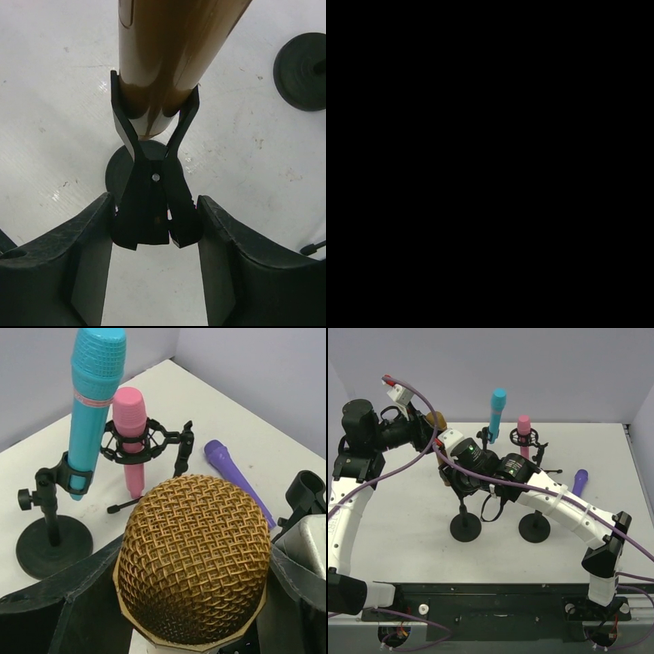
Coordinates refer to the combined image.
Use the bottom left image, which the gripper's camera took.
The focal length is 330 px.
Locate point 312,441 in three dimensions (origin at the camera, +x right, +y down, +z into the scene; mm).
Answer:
(413, -139, 860)

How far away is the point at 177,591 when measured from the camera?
0.089 meters

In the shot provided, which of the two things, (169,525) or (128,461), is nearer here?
(169,525)

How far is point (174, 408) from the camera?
826 millimetres

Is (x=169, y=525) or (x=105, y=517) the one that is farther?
(x=105, y=517)

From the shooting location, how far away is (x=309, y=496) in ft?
1.321

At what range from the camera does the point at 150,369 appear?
2.968 ft

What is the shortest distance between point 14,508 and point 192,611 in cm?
56.7

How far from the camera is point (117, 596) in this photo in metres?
0.109

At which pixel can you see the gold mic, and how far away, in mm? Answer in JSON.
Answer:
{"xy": [193, 557], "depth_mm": 91}

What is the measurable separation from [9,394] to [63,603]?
2.035 ft

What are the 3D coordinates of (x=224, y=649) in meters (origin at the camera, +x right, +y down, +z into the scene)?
(0.043, 0.111, 0.219)

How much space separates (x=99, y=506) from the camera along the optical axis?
0.623 m

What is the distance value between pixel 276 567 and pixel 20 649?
0.069 m

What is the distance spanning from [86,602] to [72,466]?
12.71 inches

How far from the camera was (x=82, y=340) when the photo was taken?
0.274 meters

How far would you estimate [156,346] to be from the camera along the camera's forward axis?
2.895 ft

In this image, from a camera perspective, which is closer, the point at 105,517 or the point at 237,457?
the point at 105,517
